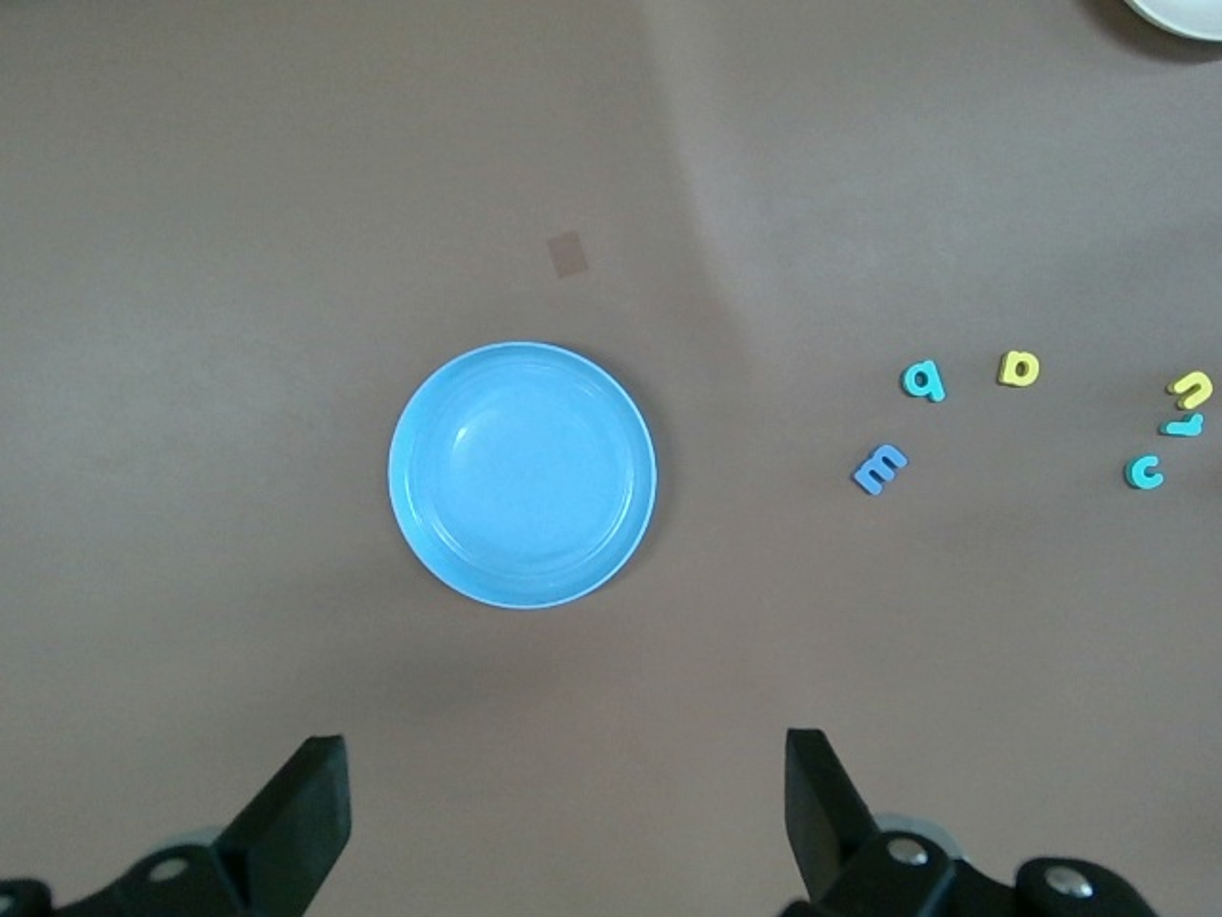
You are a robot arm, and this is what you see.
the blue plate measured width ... 7.8 inches
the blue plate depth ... 22.2 inches
